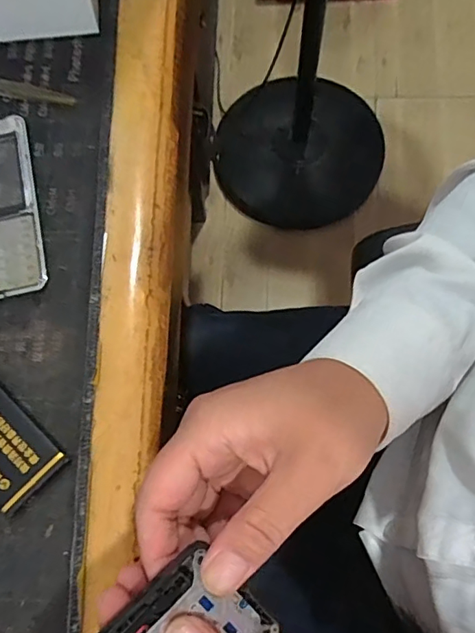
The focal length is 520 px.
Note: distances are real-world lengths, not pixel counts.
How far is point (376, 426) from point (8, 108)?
33.3 centimetres

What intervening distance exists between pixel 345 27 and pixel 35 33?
108.8 cm

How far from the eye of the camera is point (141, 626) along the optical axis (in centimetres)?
18.1

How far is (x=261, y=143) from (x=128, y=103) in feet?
2.86

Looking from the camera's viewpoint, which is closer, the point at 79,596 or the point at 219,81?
the point at 79,596

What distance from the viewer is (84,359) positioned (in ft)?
1.04

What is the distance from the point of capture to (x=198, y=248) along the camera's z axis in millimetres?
1202

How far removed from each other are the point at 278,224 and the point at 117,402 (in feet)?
3.14

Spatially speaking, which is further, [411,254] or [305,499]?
[411,254]

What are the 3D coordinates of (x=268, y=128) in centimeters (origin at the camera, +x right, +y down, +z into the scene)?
(6.5, -40.2, 123.3)

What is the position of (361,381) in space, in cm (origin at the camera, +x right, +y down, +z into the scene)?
(5.2, 2.8, 21.8)

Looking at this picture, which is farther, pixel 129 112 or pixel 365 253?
pixel 365 253

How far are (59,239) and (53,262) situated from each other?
1.6 centimetres

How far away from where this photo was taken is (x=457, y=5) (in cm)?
137.1

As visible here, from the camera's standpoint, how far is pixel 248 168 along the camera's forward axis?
1215 mm

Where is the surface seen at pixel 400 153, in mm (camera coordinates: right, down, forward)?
(373, -364, 1291)

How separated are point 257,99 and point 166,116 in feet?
3.22

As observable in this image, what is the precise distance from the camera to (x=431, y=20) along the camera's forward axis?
1362mm

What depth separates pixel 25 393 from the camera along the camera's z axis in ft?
1.02

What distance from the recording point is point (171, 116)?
39.1 centimetres

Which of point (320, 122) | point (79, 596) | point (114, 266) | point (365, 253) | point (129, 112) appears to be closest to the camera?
point (79, 596)

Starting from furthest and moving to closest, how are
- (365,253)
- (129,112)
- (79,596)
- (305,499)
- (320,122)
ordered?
(320,122), (365,253), (129,112), (79,596), (305,499)

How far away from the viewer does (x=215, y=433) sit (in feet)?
0.66
